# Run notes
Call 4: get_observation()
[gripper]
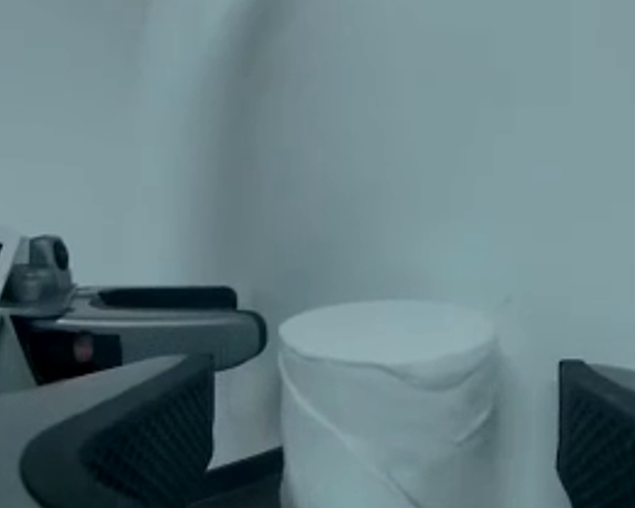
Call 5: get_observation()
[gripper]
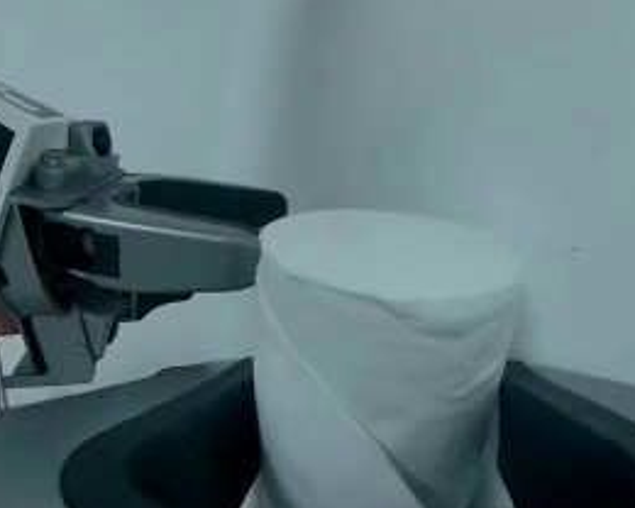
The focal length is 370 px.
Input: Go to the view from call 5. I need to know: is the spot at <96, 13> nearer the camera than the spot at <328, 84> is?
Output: no
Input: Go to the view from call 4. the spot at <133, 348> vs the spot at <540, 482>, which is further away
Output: the spot at <133, 348>
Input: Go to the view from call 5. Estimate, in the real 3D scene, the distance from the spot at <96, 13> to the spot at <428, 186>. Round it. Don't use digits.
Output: one hundred eleven centimetres
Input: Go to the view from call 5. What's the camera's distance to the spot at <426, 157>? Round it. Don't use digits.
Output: fourteen centimetres
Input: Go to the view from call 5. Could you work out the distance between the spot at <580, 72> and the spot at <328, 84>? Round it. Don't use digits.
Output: eighteen centimetres
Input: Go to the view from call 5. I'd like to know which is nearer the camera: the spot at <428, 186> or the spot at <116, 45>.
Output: the spot at <428, 186>
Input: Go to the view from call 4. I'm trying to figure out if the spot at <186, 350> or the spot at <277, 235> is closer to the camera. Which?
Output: the spot at <186, 350>
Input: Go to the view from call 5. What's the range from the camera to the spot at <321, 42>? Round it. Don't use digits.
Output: twenty-four centimetres
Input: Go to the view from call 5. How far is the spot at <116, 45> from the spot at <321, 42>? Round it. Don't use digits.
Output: ninety-two centimetres
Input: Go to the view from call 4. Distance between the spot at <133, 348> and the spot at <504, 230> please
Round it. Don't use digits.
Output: sixteen centimetres
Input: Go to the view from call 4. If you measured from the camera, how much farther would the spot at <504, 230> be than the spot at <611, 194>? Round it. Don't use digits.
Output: three centimetres
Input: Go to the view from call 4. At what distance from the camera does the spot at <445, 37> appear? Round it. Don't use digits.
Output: twelve centimetres
